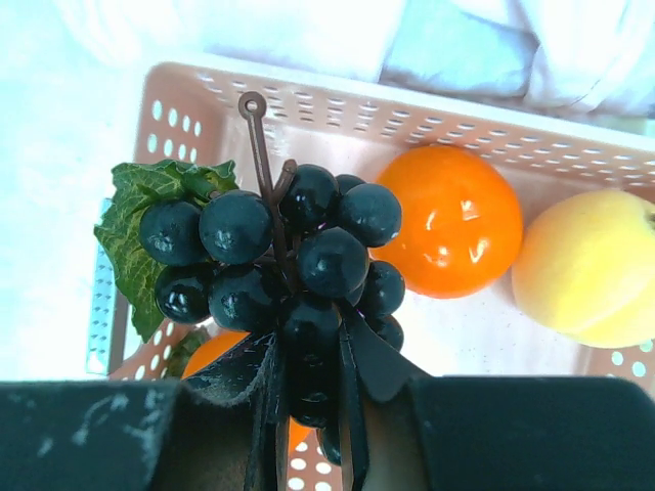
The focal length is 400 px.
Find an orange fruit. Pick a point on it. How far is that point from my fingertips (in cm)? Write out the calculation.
Where the fingertips would meet: pixel (317, 303), depth ≈ 14.9 cm
Orange fruit: pixel (450, 220), depth ≈ 19.5 cm
Forward = object depth − fingertip depth = 19.5 − 14.9 = 4.6 cm
Right of the fingertips ≈ 6.4 cm
Down from the fingertips ≈ -3.4 cm
Distance = √(forward² + right² + down²) = √(4.6² + 6.4² + (-3.4)²) = 8.6 cm
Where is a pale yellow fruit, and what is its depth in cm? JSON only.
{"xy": [588, 271], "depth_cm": 18.3}
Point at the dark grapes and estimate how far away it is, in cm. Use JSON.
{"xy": [297, 257], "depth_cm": 10.7}
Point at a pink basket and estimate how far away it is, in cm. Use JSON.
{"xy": [410, 102], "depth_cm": 16.4}
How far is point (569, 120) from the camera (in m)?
0.22
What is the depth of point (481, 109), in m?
0.17
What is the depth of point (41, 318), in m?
0.26
